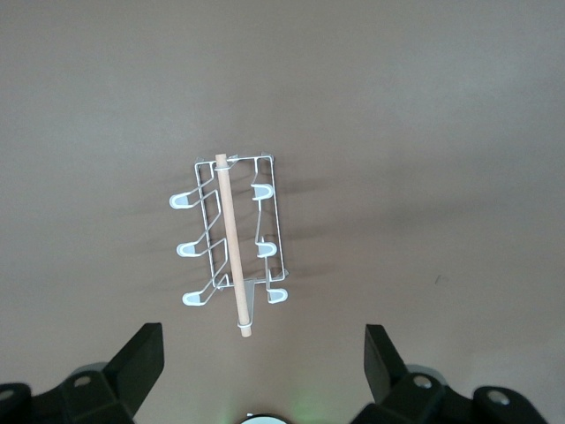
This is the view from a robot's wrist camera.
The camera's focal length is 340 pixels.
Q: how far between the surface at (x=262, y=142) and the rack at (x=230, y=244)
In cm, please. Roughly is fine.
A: 22 centimeters
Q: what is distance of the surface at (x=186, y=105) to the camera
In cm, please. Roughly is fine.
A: 57 centimeters
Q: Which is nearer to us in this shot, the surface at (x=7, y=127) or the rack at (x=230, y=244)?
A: the rack at (x=230, y=244)
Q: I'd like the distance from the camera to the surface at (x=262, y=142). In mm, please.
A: 590 millimeters
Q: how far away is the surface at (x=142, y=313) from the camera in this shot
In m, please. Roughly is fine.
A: 0.64 meters
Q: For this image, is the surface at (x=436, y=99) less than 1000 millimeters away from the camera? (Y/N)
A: Y
